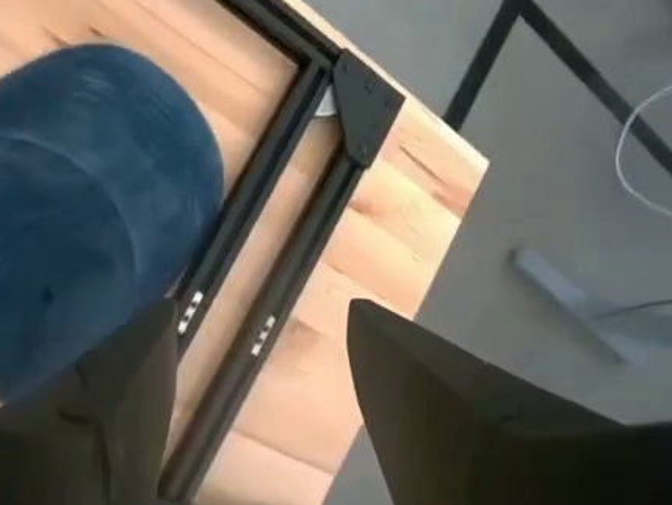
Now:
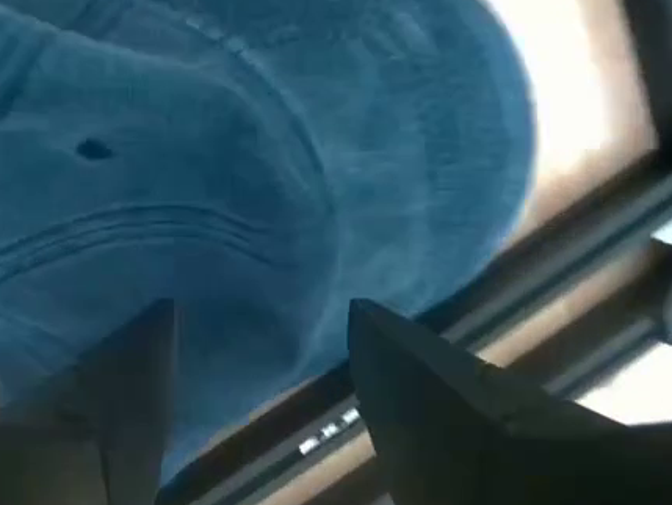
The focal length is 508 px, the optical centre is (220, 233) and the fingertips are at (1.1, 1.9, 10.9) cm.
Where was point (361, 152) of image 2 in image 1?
[99, 152]
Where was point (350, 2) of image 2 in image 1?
[61, 83]
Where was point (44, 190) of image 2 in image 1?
out of view
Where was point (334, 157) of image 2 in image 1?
[86, 160]
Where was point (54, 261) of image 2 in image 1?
out of view
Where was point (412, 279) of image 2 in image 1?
[177, 202]
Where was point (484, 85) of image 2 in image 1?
[146, 91]
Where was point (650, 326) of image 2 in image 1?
[349, 162]
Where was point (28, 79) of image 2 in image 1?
out of view
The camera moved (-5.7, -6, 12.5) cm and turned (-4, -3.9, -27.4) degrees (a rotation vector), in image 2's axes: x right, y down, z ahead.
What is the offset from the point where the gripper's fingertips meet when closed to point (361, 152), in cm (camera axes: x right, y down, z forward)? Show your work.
In image 1: (99, 152)
Lens distortion: small
With the camera's turn undone = (99, 152) rotated by (4, 3.9, 27.4) degrees = (191, 78)
Parallax in x = 191 - 361 = -170 px
Pixels from centre = 191 - 220 = -29 px
Depth = (focal length * move right - pixels from centre * move ahead) / parallax = (508 * (-5.7) - (-29) * 12.5) / (-170) = (-2895.6 - (-362.5)) / (-170) = -2533.1 / (-170) = 14.9 cm
Right of the camera = (x - centre x) * depth / focal length = (361 - 220) * 14.9 / 508 = 4.1 cm
Down from the camera = (y - centre y) * depth / focal length = (152 - 233) * 14.9 / 508 = -2.4 cm
Offset = (right, down, depth) - fingertips = (4.1, -2.4, 14.9) - (1.1, 1.9, 10.9) = (3.0, -4.3, 4.0) cm
Between the fingers? no
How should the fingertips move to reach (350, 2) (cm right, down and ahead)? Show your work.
In image 1: (61, 83)
Lens distortion: small
With the camera's turn undone = (61, 83) rotated by (4, 3.9, 27.4) degrees = (189, -2)
Parallax in x = 189 - 350 = -161 px
Pixels from centre = 189 - 220 = -31 px
Depth = (focal length * move right - pixels from centre * move ahead) / parallax = (508 * (-5.7) - (-31) * 12.5) / (-161) = (-2895.6 - (-387.5)) / (-161) = -2508.1 / (-161) = 15.6 cm
Right of the camera = (x - centre x) * depth / focal length = (350 - 220) * 15.6 / 508 = 4.0 cm
Down from the camera = (y - centre y) * depth / focal length = (2 - 233) * 15.6 / 508 = -7.1 cm
Offset = (right, down, depth) - fingertips = (4.0, -7.1, 15.6) - (1.1, 1.9, 10.9) = (2.9, -9.0, 4.7) cm
Between the fingers? no
